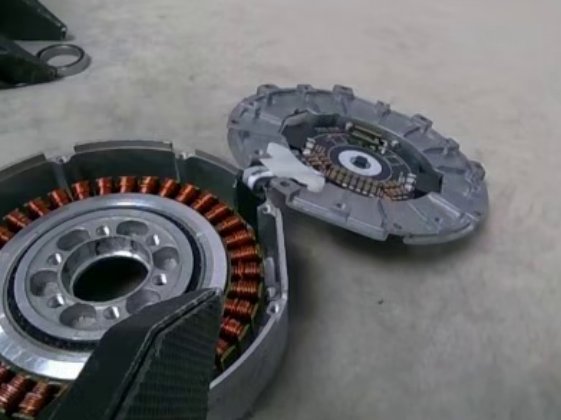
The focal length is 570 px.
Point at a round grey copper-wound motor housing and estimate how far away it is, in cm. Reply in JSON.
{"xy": [442, 210], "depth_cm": 17.4}
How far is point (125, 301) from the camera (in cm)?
13.0
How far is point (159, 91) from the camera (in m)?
0.219
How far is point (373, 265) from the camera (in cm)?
17.5
